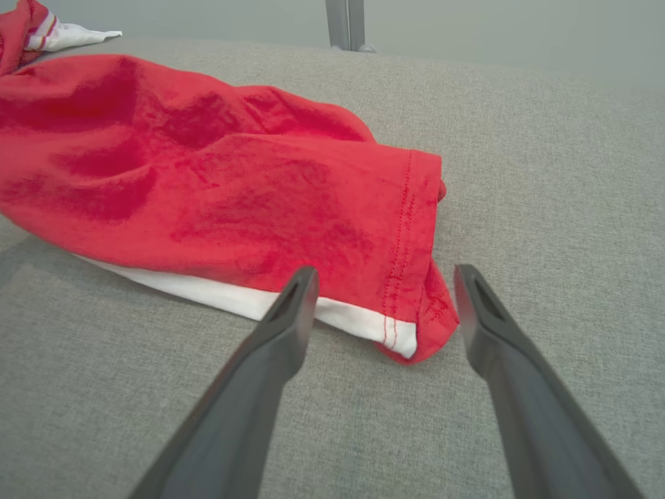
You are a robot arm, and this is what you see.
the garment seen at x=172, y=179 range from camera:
21.6 cm.
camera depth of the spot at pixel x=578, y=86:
32.3 cm.
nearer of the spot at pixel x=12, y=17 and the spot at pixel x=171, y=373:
The spot at pixel x=171, y=373.
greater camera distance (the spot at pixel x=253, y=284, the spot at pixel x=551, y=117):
The spot at pixel x=551, y=117.
